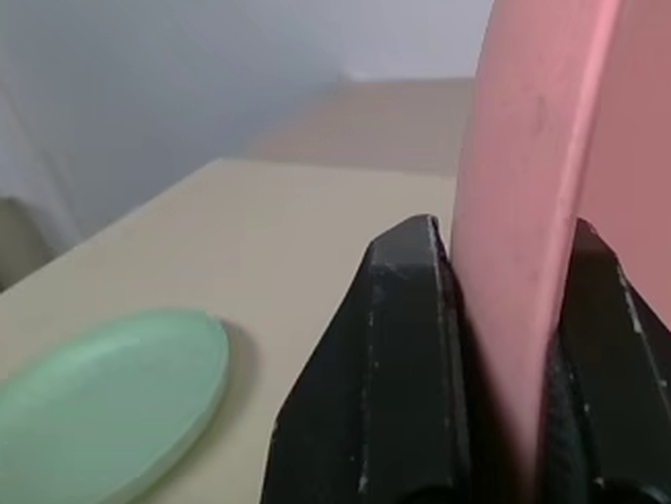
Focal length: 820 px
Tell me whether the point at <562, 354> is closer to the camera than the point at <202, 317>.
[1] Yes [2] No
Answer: [1] Yes
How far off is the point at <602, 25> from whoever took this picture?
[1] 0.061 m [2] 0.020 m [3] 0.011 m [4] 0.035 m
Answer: [1] 0.061 m
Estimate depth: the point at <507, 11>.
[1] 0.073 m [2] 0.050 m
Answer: [1] 0.073 m
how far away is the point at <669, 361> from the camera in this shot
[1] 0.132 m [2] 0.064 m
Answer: [2] 0.064 m
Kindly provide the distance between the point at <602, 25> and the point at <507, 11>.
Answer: 0.014 m
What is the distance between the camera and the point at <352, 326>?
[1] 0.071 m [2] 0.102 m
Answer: [1] 0.071 m
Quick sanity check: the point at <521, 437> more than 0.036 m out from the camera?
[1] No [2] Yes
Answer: [2] Yes
